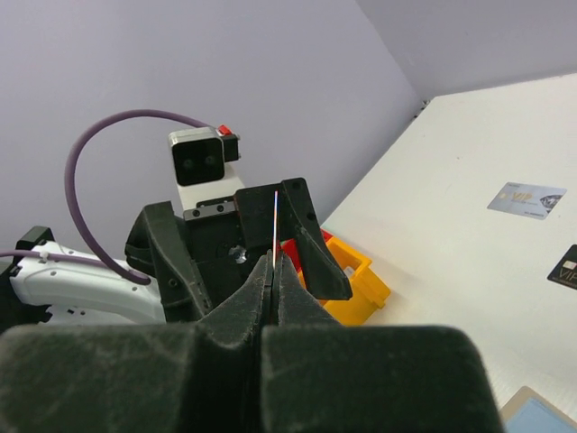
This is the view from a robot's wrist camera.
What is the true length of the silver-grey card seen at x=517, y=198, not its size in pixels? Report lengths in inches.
3.1

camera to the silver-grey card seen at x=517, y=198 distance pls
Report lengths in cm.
49.7

